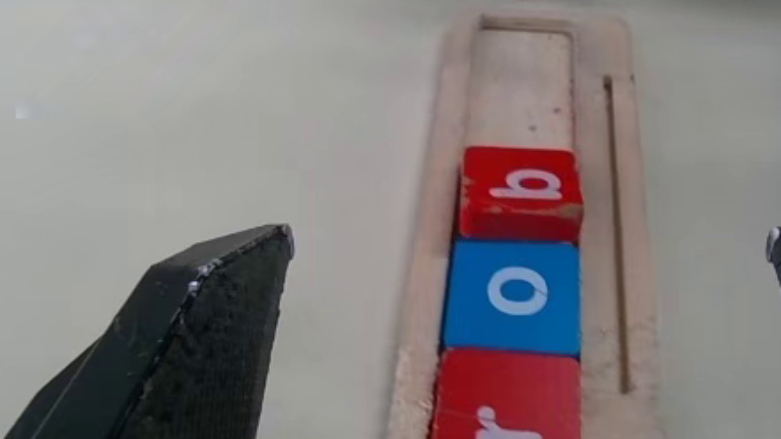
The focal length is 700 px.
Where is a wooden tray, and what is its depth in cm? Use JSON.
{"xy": [528, 82], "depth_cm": 21.8}
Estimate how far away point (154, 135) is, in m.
0.205
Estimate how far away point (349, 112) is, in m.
0.212
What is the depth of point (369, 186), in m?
0.195
